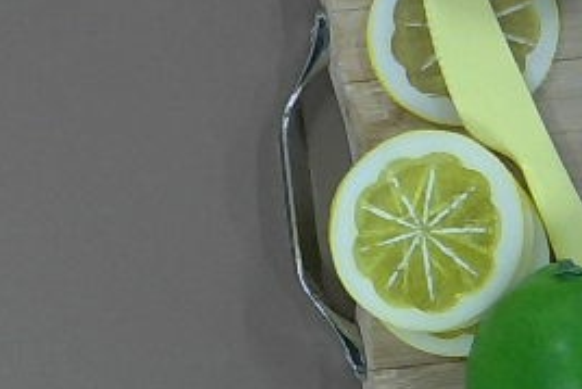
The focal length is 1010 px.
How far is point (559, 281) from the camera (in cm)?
27.8
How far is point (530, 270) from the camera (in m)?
0.303
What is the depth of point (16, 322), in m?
0.329
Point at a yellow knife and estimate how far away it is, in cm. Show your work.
Pixel: (494, 98)
Edge pixels: (465, 127), (532, 96)
Span in pixels = sqrt((532 - 465)^2 + (127 - 96)^2) = 74 px
Real span ≈ 2.2 cm
Depth = focal length * real span / span in pixels = 1010 * 2.2 / 74 = 30.0 cm
